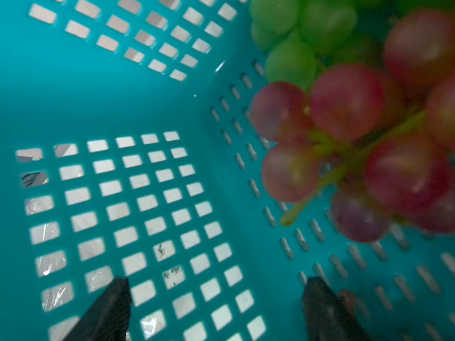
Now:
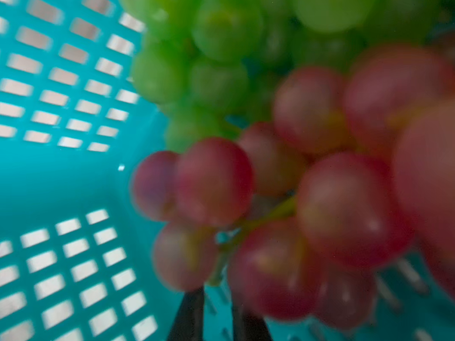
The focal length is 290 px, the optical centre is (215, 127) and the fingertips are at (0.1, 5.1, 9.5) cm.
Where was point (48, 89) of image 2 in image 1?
[154, 11]
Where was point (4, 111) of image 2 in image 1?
[116, 25]
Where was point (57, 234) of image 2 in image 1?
[142, 143]
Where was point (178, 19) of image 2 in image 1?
out of view
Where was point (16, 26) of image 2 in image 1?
out of view
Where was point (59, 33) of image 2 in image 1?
out of view
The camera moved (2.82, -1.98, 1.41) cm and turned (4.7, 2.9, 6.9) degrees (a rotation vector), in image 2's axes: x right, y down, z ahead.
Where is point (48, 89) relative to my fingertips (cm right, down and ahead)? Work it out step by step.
Same point in image 1: (154, 11)
Lens distortion: small
With the camera's turn undone = (154, 11) rotated by (-4.7, -2.9, -6.9) degrees = (128, 45)
Disparity in x = 128 - 48 = 80 px
Pixels from centre = 128 - 215 = -87 px
Depth = (focal length * move right - pixels from centre * move ahead) / disparity = (290 * 2.82 - (-87) * 1.41) / 80 = (817.8 - (-122.67)) / 80 = 940.47 / 80 = 11.8 cm
Right of the camera = (x - centre x) * depth / focal length = (48 - 215) * 11.8 / 290 = -6.8 cm
Down from the camera = (y - centre y) * depth / focal length = (89 - 127) * 11.8 / 290 = -1.5 cm
From the fingertips = (right, down, depth) - fingertips = (-6.8, -1.5, 11.8) - (0.1, 5.1, 9.5) = (-6.9, -6.6, 2.3) cm
Is that point where the fingertips would close? no
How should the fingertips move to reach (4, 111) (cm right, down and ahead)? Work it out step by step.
Same point in image 1: (116, 25)
Lens distortion: small
With the camera's turn undone = (116, 25) rotated by (-4.7, -2.9, -6.9) degrees = (92, 63)
Disparity in x = 92 - 4 = 88 px
Pixels from centre = 92 - 215 = -123 px
Depth = (focal length * move right - pixels from centre * move ahead) / disparity = (290 * 2.82 - (-123) * 1.41) / 88 = (817.8 - (-173.43)) / 88 = 991.23 / 88 = 11.3 cm
Right of the camera = (x - centre x) * depth / focal length = (4 - 215) * 11.3 / 290 = -8.2 cm
Down from the camera = (y - centre y) * depth / focal length = (111 - 127) * 11.3 / 290 = -0.6 cm
From the fingertips = (right, down, depth) - fingertips = (-8.2, -0.6, 11.3) - (0.1, 5.1, 9.5) = (-8.3, -5.7, 1.8) cm
Is that point where the fingertips would close? no
